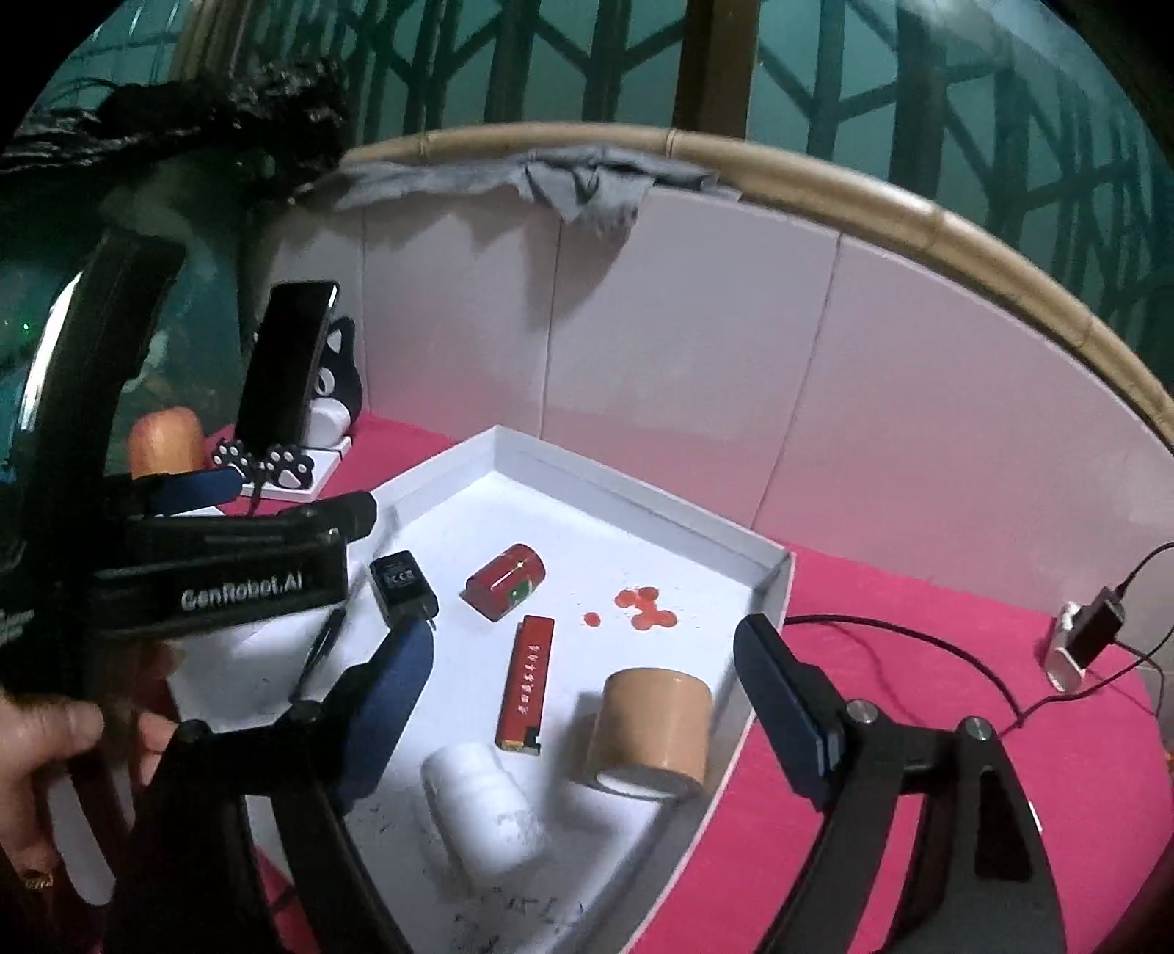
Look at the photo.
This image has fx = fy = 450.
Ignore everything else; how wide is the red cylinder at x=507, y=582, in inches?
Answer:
Around 1.2 inches across.
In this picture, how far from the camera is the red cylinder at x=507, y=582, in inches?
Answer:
9.7 inches from the camera.
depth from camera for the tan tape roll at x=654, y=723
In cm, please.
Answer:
Maybe 16.2 centimetres.
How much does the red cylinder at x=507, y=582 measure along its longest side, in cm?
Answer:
Roughly 4.9 centimetres at its longest.
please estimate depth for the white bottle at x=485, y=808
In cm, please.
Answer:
The white bottle at x=485, y=808 sits about 13.4 centimetres away.
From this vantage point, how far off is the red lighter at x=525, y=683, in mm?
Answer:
208 millimetres from the camera.
